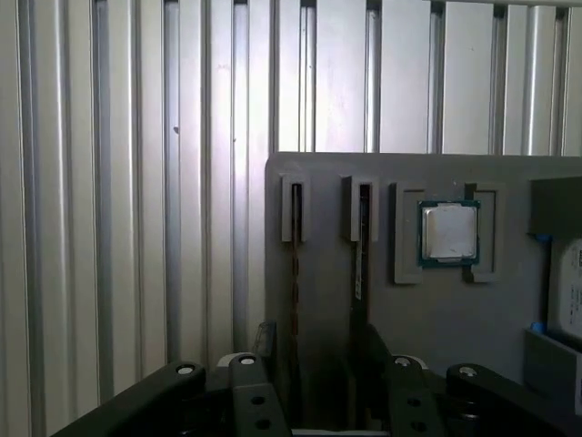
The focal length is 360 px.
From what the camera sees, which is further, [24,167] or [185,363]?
[24,167]

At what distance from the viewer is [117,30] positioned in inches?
8.01

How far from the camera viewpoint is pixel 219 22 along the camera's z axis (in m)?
0.207

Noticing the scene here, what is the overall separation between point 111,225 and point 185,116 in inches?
3.01

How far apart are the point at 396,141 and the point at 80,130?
7.27 inches

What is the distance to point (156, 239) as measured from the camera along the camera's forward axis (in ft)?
0.690

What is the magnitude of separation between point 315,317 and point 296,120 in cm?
11.6

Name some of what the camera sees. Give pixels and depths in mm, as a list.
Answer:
- ram (296, 273): 204 mm
- silver drive (567, 291): 202 mm
- table (109, 182): 207 mm
- flat gray tray (436, 329): 217 mm

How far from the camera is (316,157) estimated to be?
20.6 centimetres

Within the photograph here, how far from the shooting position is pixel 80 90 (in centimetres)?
20.4

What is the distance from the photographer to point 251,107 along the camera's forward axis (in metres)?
0.210

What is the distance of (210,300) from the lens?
0.701ft

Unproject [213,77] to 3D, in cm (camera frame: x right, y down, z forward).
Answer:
(-4.6, -8.4, 20.8)

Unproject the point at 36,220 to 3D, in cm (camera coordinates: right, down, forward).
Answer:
(-14.7, -0.1, 20.5)

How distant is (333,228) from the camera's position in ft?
0.682

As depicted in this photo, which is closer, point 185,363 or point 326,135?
point 185,363

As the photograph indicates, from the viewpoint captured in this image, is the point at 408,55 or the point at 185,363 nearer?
the point at 185,363

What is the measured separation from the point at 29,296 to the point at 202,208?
0.112 meters
